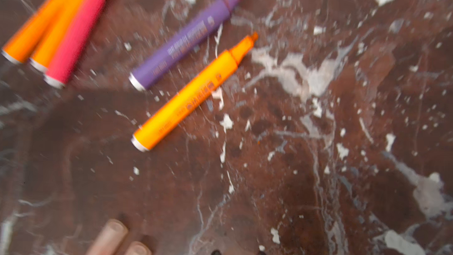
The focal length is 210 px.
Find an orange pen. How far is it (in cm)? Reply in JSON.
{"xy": [219, 71], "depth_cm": 16.0}
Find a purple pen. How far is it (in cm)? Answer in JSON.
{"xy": [210, 18], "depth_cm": 17.3}
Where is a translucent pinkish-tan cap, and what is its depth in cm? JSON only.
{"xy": [102, 250], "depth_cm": 15.4}
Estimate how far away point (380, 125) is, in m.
0.14
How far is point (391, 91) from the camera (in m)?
0.14
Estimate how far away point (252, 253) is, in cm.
13.8
